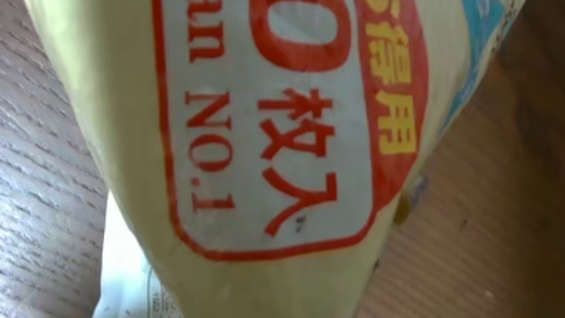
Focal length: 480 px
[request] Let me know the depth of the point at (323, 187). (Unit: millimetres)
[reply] 66 mm
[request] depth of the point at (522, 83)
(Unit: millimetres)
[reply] 168 mm
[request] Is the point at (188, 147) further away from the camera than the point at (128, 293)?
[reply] no
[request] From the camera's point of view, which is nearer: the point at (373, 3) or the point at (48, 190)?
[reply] the point at (373, 3)
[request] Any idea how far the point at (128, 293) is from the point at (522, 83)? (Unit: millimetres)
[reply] 145 mm
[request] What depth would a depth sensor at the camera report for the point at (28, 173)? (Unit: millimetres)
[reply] 126 mm
